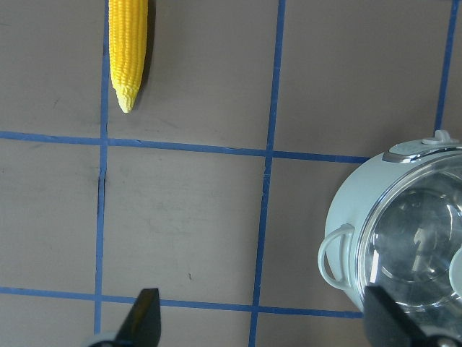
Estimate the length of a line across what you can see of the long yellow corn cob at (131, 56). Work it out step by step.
Actual size ≈ 4.4 cm
Edge pixels: (110, 56), (144, 56)
Size in pixels = 144 - 110 = 34 px
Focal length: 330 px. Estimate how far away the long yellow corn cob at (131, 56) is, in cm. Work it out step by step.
Depth = focal length · actual size / size in pixels = 330 · 4.4 / 34 = 42.7 cm
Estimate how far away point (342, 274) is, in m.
0.39
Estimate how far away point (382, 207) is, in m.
0.36
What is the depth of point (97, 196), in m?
0.49
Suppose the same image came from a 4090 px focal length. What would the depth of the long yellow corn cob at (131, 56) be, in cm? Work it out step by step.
Depth = focal length · actual size / size in pixels = 4090 · 4.4 / 34 = 529.3 cm
